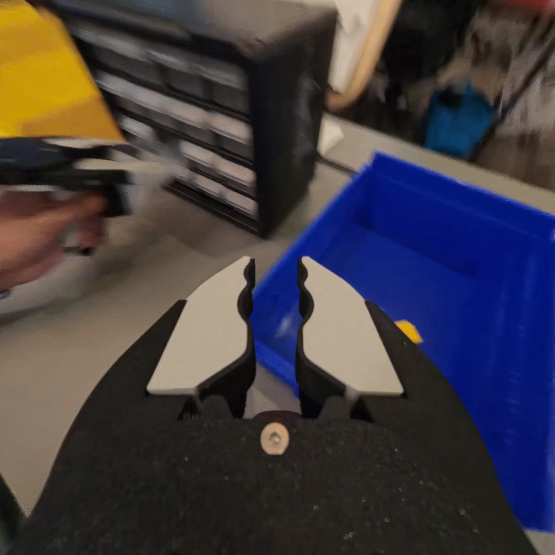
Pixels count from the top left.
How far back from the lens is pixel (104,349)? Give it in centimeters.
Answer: 26.4cm
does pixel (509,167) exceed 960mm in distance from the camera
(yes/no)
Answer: yes
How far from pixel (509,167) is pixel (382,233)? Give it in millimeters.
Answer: 2024mm
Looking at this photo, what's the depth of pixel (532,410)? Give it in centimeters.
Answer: 16.1cm
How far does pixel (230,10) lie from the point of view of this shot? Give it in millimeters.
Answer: 222mm
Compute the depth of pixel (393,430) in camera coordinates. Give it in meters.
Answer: 0.054m
